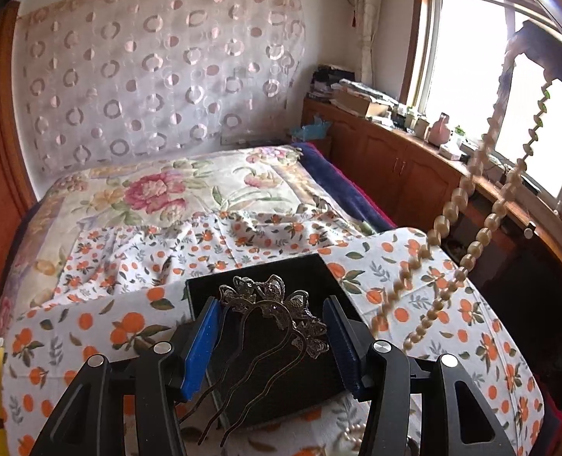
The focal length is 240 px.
### Which one's nearer, the open black box seen at <312, 273> or the dark metal hair comb seen at <274, 290>?
The dark metal hair comb.

### Is the camera closer to pixel <244, 69> than to the orange-print cloth seen at <91, 319>? (Y/N)
N.

### I want the one farther from the camera, pixel <262, 125> or pixel <298, 201>.
Pixel <262, 125>.

### What is the true 3D distance from the open black box seen at <312, 273> to the dark metal hair comb seen at <274, 290>? A rough figure will do.
113 millimetres.

### Need depth of pixel <169, 49> from the camera. A rough figure will do.
1212 millimetres.

### How far are the orange-print cloth seen at <91, 319> and pixel <298, 201> from each other? A rough figure will do.
800 millimetres.

### Less than 600 millimetres between the lens and pixel <81, 141>? (Y/N)
N.

